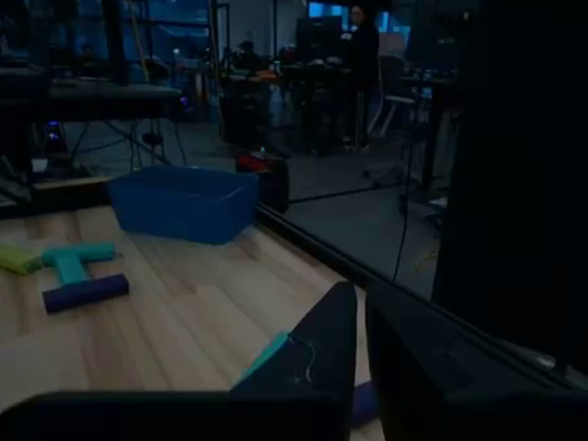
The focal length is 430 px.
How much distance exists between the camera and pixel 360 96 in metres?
4.351

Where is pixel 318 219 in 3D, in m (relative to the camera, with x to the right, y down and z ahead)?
(0.186, -0.004, 3.186)

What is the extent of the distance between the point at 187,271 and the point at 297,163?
170.60 inches

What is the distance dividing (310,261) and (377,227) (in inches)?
101.41

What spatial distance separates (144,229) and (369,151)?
4.263m

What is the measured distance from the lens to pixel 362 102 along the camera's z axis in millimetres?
4358

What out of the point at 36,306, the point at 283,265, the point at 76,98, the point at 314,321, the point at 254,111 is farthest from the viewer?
the point at 254,111

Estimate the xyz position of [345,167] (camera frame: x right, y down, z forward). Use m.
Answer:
(0.565, -0.572, 4.709)

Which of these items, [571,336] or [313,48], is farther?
[313,48]

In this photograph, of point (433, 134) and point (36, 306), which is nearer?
point (36, 306)

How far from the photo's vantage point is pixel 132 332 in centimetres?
40.0

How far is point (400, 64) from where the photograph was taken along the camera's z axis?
12.428 ft

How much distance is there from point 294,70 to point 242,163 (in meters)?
1.884

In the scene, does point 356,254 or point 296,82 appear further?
point 296,82

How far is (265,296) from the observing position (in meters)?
0.465

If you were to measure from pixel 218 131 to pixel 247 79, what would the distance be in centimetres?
70.8

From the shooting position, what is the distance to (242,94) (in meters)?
5.156

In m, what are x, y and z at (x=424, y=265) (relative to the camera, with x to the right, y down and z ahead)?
(0.759, 0.260, 2.480)

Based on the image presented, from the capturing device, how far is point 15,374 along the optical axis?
346 millimetres

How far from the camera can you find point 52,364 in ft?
1.174

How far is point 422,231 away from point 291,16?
11.069ft

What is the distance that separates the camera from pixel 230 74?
5127mm

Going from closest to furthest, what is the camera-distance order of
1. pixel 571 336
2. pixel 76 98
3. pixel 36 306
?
pixel 36 306 < pixel 76 98 < pixel 571 336
